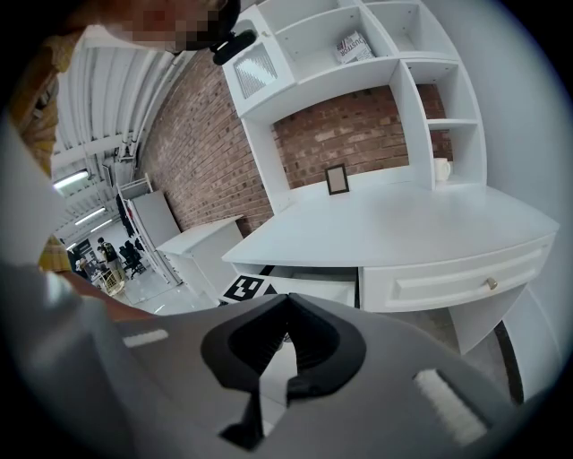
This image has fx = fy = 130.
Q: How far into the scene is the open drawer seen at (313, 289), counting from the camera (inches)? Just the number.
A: 13.6
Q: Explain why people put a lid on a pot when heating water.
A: A lid traps heat and steam, so the water boils faster and uses less energy.
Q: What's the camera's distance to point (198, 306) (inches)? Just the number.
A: 51.6
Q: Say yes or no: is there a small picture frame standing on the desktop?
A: Yes, there is.
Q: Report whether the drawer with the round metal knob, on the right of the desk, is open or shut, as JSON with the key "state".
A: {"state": "shut"}
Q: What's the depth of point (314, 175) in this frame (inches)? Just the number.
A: 31.6
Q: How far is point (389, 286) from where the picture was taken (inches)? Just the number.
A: 8.2
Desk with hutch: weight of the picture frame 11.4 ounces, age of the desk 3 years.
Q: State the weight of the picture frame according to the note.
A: The picture frame weighs 11.4 ounces.
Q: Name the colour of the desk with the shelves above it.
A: White
